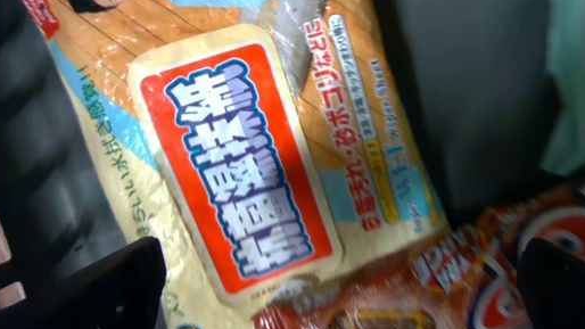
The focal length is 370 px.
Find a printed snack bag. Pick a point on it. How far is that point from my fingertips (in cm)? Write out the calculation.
Where the fingertips would meet: at (333, 259), depth ≈ 9.5 cm
Printed snack bag: at (206, 22), depth ≈ 12.1 cm
Ahead = object depth - fingertip depth = 12.1 - 9.5 = 2.6 cm
Right of the fingertips ≈ -4.2 cm
Down from the fingertips ≈ -6.9 cm
Total distance = sqrt(ahead^2 + right^2 + down^2) = sqrt(2.6^2 + (-4.2)^2 + (-6.9)^2) = 8.5 cm
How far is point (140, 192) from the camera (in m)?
0.129
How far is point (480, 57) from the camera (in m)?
0.146
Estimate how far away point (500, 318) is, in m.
0.128
